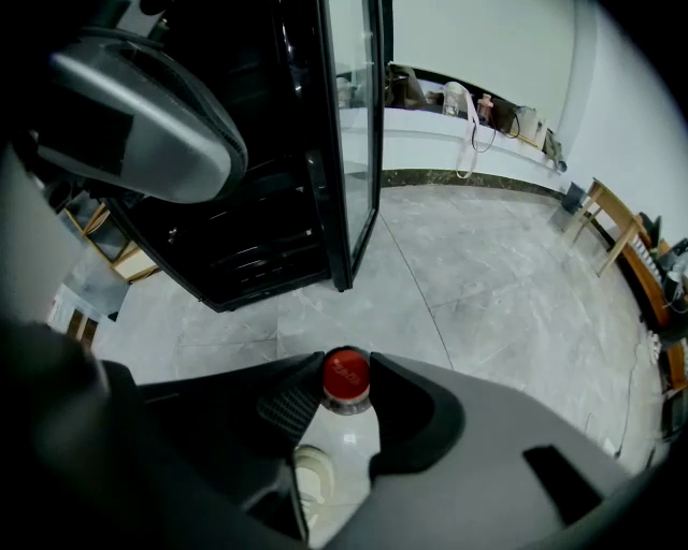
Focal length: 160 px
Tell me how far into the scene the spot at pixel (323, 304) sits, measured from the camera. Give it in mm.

~433 mm

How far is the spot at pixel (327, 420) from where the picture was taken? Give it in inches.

~10.5 in

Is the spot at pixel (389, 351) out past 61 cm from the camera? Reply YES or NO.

NO

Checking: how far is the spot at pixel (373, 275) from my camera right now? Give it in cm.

~47.7 cm

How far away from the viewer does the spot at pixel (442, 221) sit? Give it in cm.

~61.6 cm

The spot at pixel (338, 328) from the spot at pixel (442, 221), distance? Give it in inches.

~23.7 in

